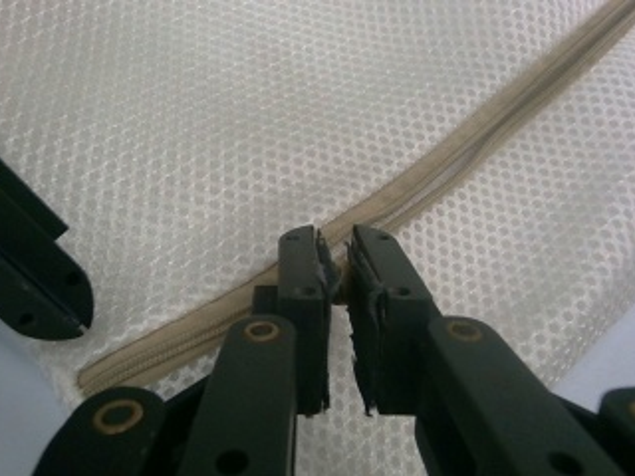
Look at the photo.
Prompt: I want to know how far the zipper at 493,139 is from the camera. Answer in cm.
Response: The zipper at 493,139 sits about 14.1 centimetres away.

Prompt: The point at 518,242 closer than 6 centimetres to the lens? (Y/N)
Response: N

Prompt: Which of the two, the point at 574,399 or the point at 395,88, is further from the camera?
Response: The more distant is the point at 395,88.

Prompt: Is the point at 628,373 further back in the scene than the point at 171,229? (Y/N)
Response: Y

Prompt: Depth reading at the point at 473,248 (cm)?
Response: Roughly 12.7 centimetres.

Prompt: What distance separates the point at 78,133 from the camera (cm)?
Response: 11.8 centimetres, roughly.

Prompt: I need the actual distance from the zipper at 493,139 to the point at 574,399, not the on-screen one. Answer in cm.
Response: Around 8.0 centimetres.

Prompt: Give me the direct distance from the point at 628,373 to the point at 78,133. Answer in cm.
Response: Close to 17.8 centimetres.

